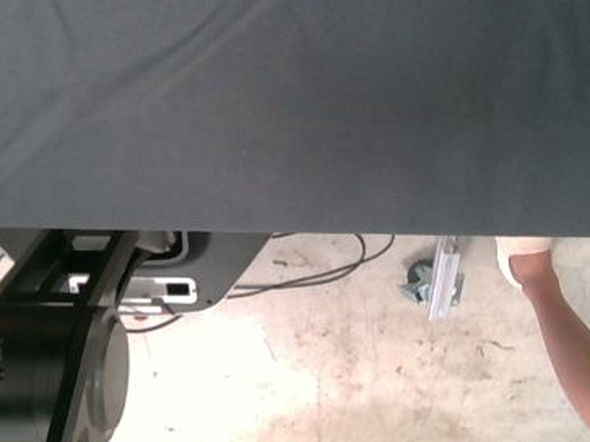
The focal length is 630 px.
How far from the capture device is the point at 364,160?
0.778ft

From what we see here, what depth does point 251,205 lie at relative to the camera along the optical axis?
0.248 meters

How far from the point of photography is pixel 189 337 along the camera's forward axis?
5.575 feet

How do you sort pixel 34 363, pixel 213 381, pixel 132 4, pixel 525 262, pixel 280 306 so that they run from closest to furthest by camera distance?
pixel 132 4 < pixel 34 363 < pixel 525 262 < pixel 280 306 < pixel 213 381

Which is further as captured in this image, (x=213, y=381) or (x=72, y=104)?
(x=213, y=381)

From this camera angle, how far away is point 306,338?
1.717 metres

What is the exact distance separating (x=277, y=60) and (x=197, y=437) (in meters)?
1.954

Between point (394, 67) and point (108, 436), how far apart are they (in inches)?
18.08

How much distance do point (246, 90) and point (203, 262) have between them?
83.3 cm

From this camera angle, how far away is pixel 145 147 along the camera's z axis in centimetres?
22.9

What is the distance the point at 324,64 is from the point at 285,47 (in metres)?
0.015

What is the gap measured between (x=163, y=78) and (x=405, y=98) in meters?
0.085

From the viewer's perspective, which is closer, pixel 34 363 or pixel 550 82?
pixel 550 82

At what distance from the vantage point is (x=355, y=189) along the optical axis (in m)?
0.246

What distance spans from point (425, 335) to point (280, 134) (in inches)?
61.64

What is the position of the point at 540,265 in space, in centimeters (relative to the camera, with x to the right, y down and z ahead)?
(54.3, 9.8, 144.1)

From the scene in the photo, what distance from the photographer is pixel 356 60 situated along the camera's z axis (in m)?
0.212

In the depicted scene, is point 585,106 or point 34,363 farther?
point 34,363

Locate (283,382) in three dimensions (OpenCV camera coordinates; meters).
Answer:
(-0.036, 0.464, 1.832)

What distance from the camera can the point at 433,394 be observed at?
1881mm

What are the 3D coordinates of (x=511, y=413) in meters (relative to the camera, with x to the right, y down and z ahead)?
(0.645, 0.577, 1.955)

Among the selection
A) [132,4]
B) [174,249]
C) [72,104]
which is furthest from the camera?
[174,249]

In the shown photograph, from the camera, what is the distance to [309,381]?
6.002 feet
